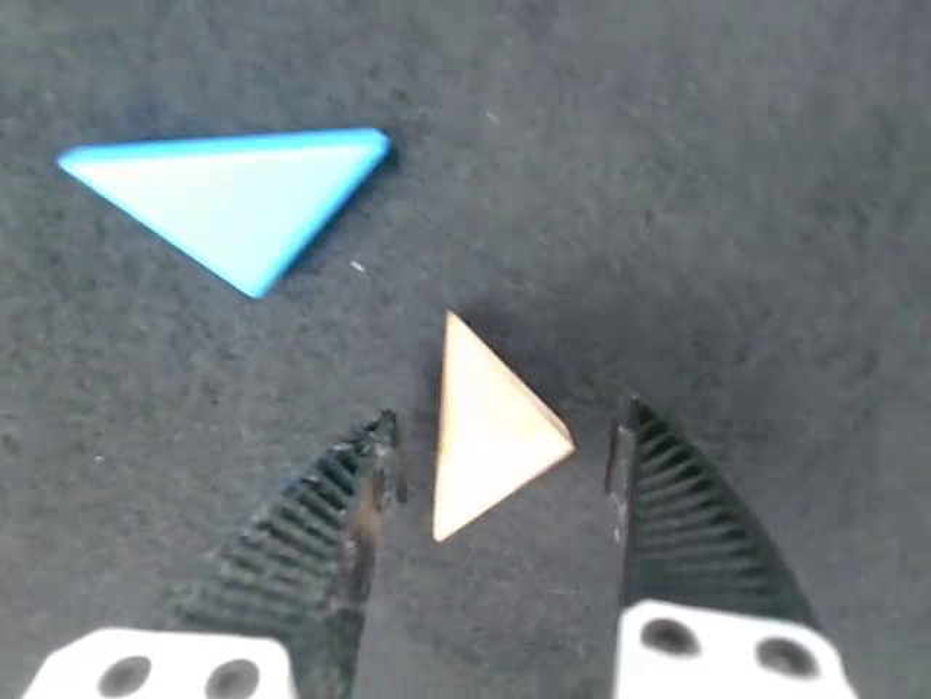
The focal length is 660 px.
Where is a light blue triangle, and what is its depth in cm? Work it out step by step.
Position in the image: (233, 197)
Edge pixels: (223, 137), (232, 286)
Apparent span = sqrt((232 - 223)^2 + (286 - 137)^2) = 149 px
Real span ≈ 2.4 cm
Depth = focal length * real span / apparent span = 660 * 2.4 / 149 = 10.6 cm
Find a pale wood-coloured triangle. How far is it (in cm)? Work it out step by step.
Position in the image: (495, 431)
Edge pixels: (439, 426), (570, 435)
Apparent span = sqrt((570 - 439)^2 + (435 - 426)^2) = 131 px
Real span ≈ 2.5 cm
Depth = focal length * real span / apparent span = 660 * 2.5 / 131 = 12.6 cm
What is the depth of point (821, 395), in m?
0.133
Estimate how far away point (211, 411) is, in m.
0.130
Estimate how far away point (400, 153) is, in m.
0.112
